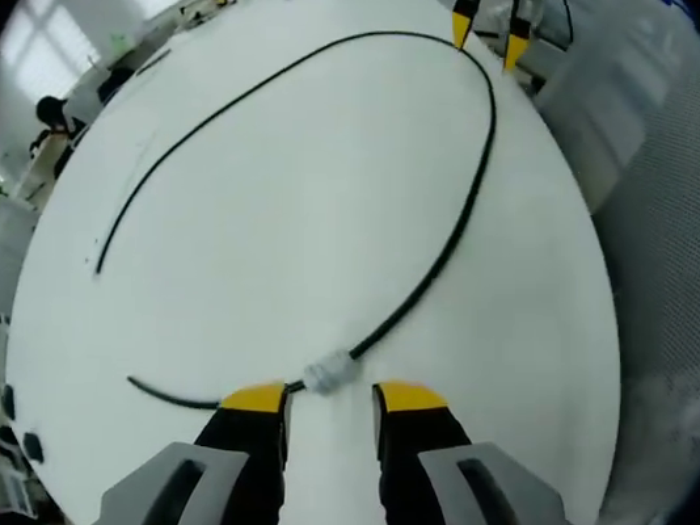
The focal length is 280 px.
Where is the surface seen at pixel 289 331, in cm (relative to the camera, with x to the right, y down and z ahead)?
(-4.1, 4.7, 18.3)

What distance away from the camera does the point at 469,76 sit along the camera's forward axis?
0.868 ft

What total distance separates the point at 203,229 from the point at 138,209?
0.140m

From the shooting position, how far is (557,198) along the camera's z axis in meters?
0.187

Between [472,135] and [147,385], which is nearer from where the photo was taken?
[147,385]

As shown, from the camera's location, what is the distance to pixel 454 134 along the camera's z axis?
0.229 metres

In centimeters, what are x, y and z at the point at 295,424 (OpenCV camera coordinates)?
(-3.4, 10.6, 15.7)

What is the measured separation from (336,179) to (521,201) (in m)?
0.157

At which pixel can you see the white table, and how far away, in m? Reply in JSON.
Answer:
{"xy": [300, 177], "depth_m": 0.236}

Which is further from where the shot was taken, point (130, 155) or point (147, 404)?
point (130, 155)

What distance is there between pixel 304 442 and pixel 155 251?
23.2 cm

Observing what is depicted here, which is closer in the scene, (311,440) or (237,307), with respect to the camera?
(311,440)

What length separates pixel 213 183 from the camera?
0.843 feet

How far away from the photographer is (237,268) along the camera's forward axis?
8.27 inches

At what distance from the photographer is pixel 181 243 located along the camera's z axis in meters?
0.233

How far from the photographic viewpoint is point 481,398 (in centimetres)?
14.5

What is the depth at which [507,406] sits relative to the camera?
13.9 centimetres

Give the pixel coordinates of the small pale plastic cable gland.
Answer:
(327, 373)

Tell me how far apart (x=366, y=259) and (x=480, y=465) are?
15.4 cm
